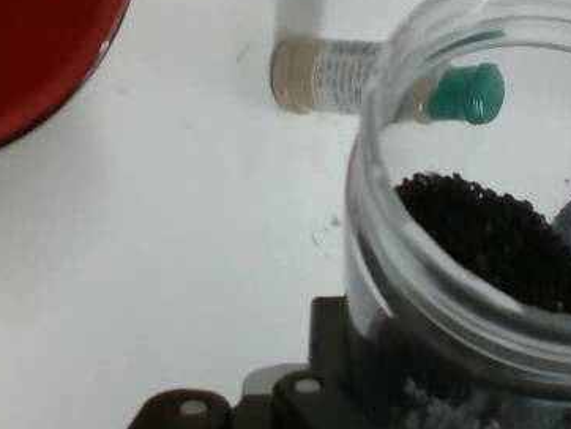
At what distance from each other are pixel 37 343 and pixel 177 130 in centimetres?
10.2

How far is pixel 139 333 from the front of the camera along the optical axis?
396 mm

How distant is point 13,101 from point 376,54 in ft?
0.626

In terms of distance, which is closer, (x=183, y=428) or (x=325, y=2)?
(x=183, y=428)

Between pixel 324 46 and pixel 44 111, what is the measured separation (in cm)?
19.0

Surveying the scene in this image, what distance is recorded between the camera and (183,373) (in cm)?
42.2

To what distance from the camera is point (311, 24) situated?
45.7 centimetres

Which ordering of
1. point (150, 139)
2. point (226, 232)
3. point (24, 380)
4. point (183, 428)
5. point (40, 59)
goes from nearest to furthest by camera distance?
point (183, 428), point (40, 59), point (24, 380), point (150, 139), point (226, 232)

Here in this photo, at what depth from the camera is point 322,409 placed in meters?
0.135

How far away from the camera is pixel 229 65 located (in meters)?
0.415

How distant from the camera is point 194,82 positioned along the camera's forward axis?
15.74 inches

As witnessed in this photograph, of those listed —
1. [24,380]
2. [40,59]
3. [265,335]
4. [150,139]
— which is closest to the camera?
[40,59]

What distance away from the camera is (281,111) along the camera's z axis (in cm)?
44.9

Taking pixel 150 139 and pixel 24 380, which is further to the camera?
pixel 150 139

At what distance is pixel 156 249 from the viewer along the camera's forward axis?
0.397 metres

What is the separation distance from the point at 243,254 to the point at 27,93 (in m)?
0.193

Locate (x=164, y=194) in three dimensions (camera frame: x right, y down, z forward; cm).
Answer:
(-4.9, -0.8, 39.6)

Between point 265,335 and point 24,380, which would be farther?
point 265,335

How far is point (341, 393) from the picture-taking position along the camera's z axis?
0.460 feet

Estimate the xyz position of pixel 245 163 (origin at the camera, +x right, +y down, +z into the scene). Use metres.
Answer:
(-0.018, -0.023, 0.434)

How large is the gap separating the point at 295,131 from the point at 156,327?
0.119 meters

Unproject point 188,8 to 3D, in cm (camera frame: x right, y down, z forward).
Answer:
(-3.9, -8.3, 39.0)
